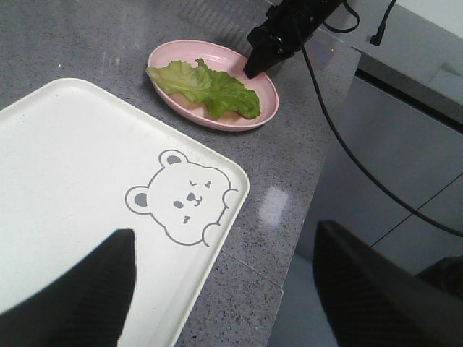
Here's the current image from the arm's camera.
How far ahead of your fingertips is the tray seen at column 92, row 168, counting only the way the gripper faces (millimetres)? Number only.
247
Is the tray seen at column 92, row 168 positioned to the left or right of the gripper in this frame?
left
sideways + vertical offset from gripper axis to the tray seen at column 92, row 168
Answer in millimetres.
left: 131, down: 75
